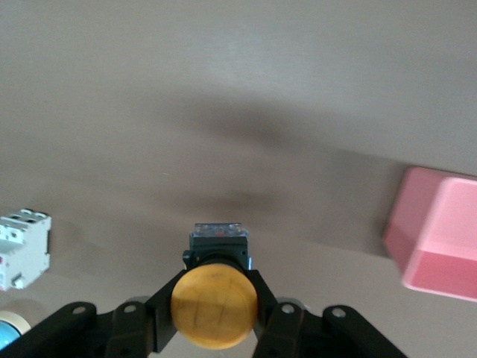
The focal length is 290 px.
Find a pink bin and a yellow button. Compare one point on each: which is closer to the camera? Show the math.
Pink bin: pixel (440, 237), depth ≈ 32.1 cm
Yellow button: pixel (215, 305), depth ≈ 12.2 cm
Depths: 12.2 < 32.1
Closer: yellow button
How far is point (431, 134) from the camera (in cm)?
29.3
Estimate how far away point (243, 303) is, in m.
0.122
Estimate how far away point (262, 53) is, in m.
0.280
